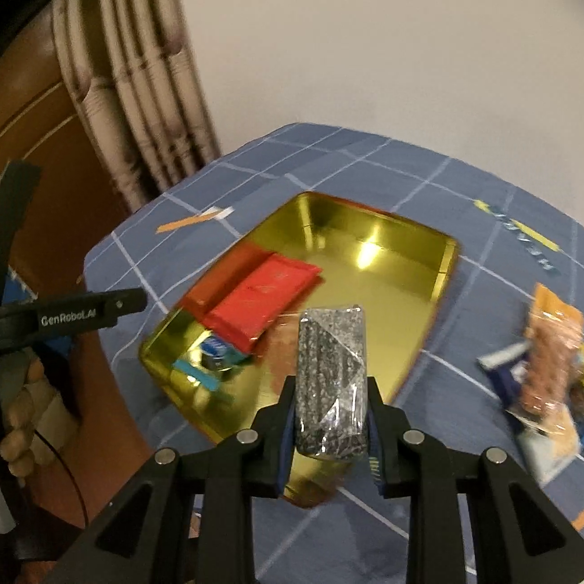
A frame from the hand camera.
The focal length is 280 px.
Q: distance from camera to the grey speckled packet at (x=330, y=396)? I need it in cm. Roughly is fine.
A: 10
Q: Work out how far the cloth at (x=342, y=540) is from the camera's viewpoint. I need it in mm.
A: 138
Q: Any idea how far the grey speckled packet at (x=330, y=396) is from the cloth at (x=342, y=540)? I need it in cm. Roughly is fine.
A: 13
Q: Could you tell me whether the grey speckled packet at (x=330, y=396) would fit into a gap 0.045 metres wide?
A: Yes.
